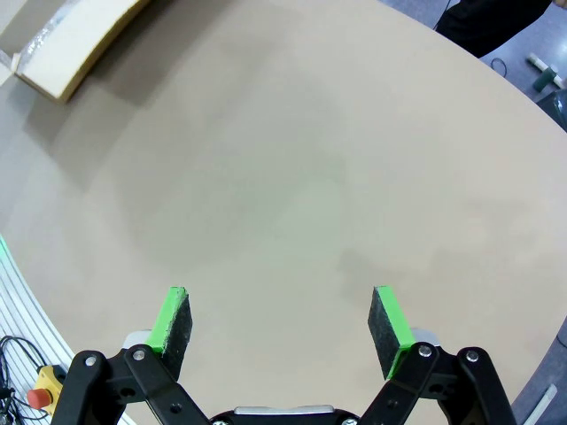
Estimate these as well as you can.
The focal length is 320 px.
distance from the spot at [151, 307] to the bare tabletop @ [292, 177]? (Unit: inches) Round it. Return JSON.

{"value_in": 8}

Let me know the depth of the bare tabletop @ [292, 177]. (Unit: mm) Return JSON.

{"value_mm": 313}

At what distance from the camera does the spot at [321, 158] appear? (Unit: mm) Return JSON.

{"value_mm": 313}

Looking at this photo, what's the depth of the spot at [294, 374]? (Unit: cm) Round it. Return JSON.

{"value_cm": 28}

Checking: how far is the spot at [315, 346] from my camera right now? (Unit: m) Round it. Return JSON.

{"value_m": 0.28}

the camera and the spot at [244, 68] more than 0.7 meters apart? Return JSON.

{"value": false}

